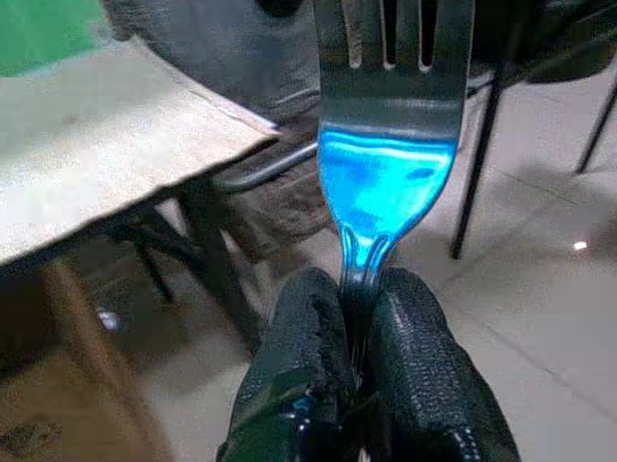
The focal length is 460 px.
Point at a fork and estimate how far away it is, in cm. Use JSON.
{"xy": [393, 112], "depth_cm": 10.8}
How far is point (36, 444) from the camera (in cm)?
49.3
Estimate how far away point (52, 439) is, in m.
0.502
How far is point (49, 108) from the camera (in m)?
0.446
